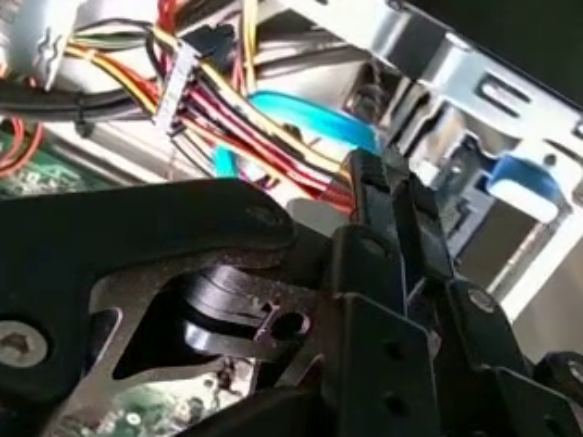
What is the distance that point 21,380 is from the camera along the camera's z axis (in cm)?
7.0

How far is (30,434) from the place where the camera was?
0.233ft

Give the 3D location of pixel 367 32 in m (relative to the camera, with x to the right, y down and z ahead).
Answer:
(0.016, -0.039, 0.154)

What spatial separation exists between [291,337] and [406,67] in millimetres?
70

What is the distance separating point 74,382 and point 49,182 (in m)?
0.288

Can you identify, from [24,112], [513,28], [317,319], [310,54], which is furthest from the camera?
[24,112]

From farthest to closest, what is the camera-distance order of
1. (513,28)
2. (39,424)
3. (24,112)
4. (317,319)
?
(24,112), (513,28), (317,319), (39,424)

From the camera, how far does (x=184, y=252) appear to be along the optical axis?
0.324 feet

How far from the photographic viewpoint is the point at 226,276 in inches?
4.24

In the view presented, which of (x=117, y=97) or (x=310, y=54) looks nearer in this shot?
(x=310, y=54)

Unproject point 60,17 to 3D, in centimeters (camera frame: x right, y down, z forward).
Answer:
(-8.2, -7.1, 26.9)

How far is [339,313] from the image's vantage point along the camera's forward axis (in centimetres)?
9.6

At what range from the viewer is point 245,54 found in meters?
0.257

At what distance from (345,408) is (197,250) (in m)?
0.033

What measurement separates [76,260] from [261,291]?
3.2 cm

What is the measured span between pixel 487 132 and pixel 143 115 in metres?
0.156

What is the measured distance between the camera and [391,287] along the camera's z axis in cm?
11.2

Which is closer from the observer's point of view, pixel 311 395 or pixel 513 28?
pixel 311 395

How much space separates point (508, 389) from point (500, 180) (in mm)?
82

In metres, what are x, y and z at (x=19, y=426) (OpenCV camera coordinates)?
(-0.026, 0.020, 0.070)

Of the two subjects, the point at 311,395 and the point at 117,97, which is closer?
the point at 311,395

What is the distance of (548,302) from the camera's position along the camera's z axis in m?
0.305

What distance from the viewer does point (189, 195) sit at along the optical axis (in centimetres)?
10.9
